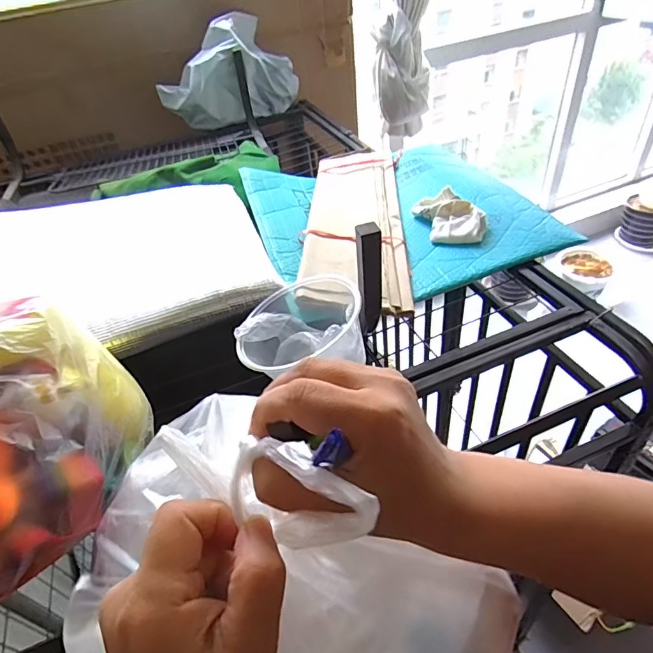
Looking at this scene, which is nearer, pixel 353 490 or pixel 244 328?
pixel 353 490

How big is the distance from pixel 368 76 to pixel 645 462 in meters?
1.516

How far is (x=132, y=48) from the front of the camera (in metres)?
1.200

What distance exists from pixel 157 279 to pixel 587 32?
2.473m

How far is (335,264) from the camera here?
0.615 metres

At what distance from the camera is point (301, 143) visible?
1500 millimetres

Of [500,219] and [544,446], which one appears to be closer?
[500,219]

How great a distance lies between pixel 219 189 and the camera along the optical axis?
80.7 cm

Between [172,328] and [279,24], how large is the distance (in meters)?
1.133

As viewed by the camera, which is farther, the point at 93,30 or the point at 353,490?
the point at 93,30

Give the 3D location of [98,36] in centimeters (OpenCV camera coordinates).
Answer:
(-59.0, -75.2, 117.3)

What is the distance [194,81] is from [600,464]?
119.7cm

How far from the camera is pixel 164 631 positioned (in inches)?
6.76

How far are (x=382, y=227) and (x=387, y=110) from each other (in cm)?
94.7

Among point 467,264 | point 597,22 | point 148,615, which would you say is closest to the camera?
point 148,615

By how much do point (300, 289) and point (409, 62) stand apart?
1.179 metres

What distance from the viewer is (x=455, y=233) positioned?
673mm

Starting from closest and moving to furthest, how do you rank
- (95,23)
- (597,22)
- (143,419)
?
1. (143,419)
2. (95,23)
3. (597,22)

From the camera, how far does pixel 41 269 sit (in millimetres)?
657

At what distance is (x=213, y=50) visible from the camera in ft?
3.755

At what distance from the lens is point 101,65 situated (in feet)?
3.960

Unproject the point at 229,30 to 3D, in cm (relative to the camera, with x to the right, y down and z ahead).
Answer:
(-24.5, -75.2, 114.9)

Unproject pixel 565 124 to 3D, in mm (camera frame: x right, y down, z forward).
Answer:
(1257, -1059, 2376)
